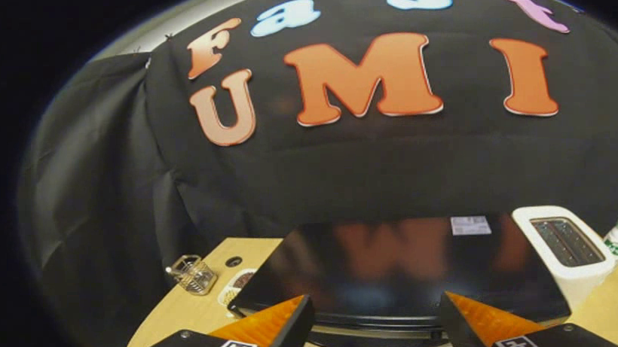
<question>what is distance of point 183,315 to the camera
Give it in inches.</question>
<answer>That's 20.7 in.</answer>
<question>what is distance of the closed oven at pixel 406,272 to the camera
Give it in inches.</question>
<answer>That's 9.1 in.</answer>
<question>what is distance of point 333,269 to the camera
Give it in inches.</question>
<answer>That's 10.9 in.</answer>
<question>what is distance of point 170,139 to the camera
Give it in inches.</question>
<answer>That's 34.9 in.</answer>
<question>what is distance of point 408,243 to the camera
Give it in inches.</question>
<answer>That's 11.4 in.</answer>
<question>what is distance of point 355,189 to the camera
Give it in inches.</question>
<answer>That's 24.4 in.</answer>
